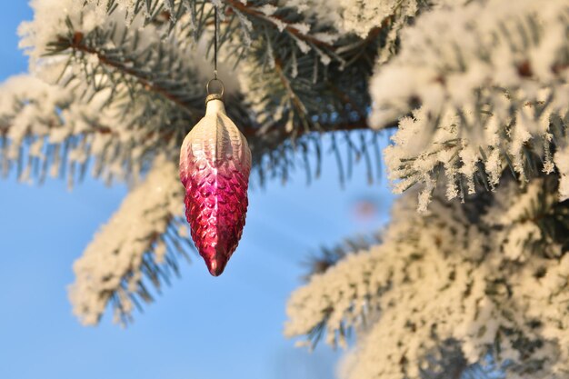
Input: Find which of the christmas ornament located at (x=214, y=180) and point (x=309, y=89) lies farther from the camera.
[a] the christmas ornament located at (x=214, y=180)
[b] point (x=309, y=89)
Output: b
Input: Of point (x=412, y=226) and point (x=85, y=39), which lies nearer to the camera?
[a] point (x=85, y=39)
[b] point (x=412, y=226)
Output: a
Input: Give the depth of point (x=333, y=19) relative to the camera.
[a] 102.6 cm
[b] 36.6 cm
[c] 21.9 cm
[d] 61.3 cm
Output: d
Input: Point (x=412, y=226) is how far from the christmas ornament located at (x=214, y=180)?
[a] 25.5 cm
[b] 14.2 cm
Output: a
